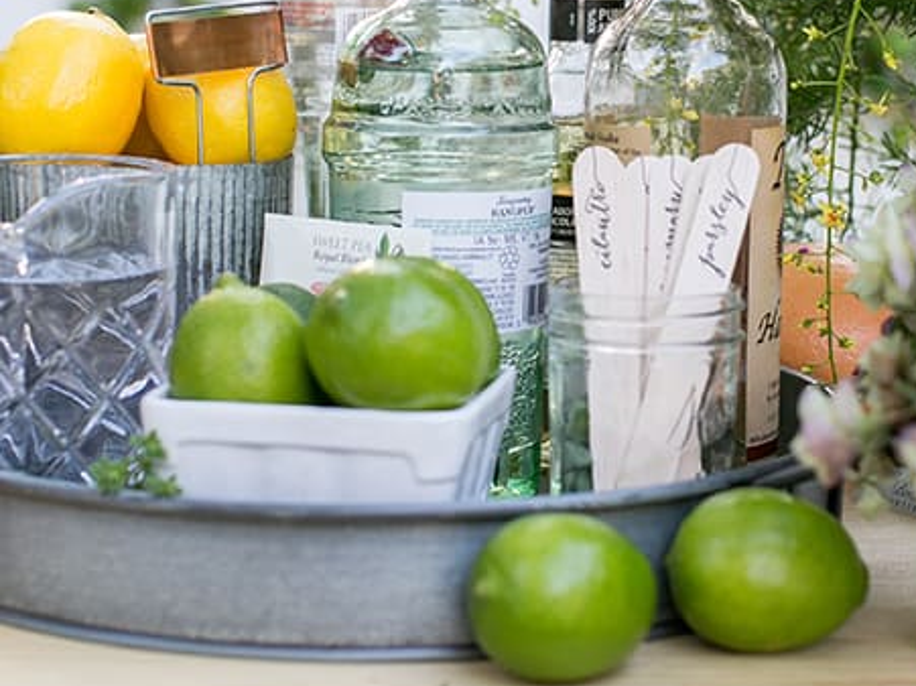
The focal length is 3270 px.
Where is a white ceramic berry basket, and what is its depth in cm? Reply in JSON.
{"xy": [332, 451], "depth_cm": 113.2}
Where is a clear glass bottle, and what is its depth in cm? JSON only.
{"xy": [701, 57], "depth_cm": 129.9}
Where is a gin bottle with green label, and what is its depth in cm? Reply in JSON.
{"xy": [458, 136], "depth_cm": 132.6}
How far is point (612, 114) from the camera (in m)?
1.30
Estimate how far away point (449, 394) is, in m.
1.13
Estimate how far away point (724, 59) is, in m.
1.30
